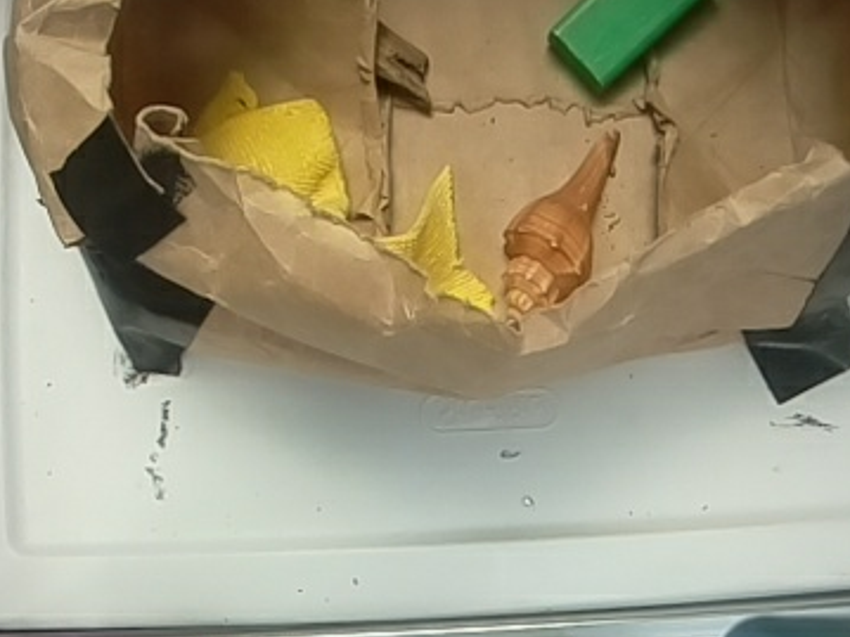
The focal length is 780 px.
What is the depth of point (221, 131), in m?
0.276
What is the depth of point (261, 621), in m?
0.282
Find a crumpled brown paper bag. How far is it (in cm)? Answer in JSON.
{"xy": [451, 323], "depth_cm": 15.6}
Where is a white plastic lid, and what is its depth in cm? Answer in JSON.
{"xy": [474, 515], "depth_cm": 28.2}
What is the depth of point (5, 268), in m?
0.294
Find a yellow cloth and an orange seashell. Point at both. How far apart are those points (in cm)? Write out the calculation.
Yellow cloth: at (282, 143), depth ≈ 27.4 cm
Orange seashell: at (555, 226), depth ≈ 26.8 cm
Gap across the image ≈ 9.9 cm
Depth gap = 27.4 - 26.8 = 0.6 cm
Distance = sqrt(gap across the image^2 + depth gap^2) = sqrt(9.9^2 + 0.6^2) = 9.9 cm
